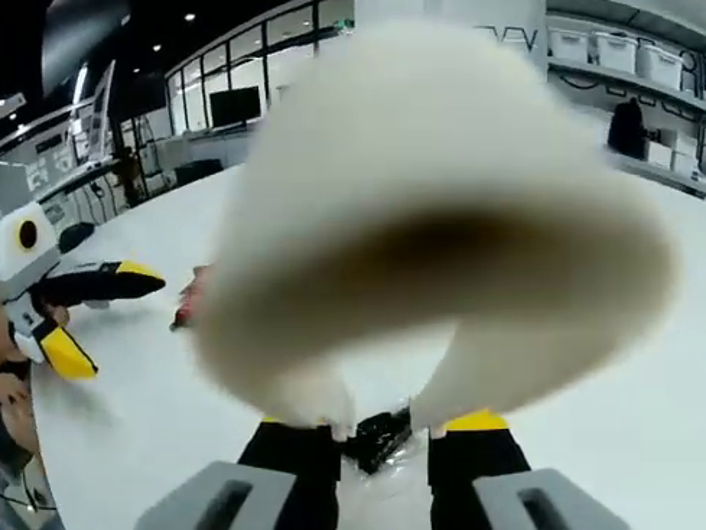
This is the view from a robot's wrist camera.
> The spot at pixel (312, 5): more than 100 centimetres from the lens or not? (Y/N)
Y
